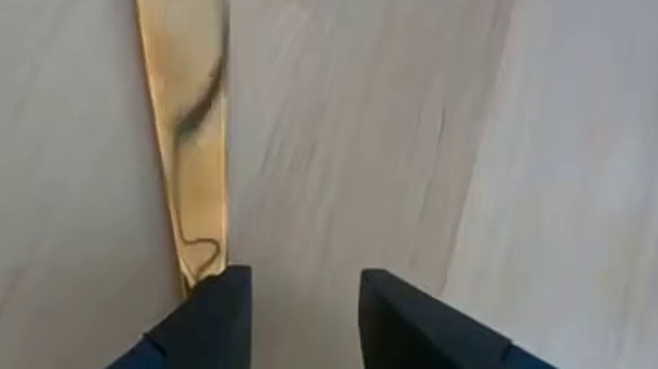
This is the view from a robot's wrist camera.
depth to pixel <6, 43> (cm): 10.2
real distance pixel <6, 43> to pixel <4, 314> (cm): 5.0
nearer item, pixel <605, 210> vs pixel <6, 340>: pixel <6, 340>
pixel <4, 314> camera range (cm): 9.4
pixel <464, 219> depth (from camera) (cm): 13.6
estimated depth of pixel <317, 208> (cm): 12.2
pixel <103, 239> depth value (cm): 10.3
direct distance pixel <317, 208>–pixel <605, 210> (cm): 7.4
